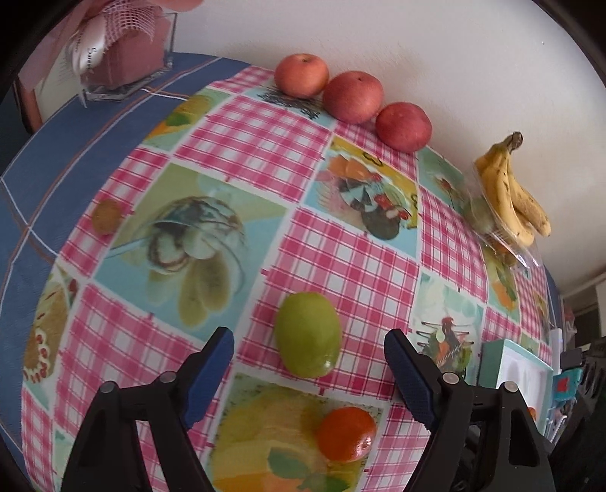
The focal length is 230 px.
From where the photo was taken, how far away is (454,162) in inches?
12.60

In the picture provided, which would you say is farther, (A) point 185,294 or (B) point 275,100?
(B) point 275,100

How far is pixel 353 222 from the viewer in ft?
0.627

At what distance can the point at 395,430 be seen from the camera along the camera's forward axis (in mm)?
141

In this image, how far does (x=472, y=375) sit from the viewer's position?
18.3 centimetres

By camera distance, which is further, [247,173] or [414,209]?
[414,209]

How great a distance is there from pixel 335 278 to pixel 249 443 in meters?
0.131

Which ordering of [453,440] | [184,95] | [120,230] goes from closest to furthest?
[453,440], [120,230], [184,95]

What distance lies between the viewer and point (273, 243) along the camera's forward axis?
0.164m

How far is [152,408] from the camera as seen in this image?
0.051m

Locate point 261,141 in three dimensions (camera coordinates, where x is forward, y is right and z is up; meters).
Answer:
(0.191, -0.042, 0.116)

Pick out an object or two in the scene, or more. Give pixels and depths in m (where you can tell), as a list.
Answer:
- green fruit (308, 334): 0.117 m
- orange mandarin (347, 435): 0.105 m
- small brown nut (106, 215)

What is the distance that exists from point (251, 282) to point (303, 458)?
0.128 meters

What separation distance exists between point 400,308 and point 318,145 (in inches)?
6.78

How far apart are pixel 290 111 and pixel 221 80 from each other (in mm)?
120

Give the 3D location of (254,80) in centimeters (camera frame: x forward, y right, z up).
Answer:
(24.6, -7.5, 26.3)

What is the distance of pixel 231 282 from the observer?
0.147 m

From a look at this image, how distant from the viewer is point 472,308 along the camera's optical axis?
207 mm
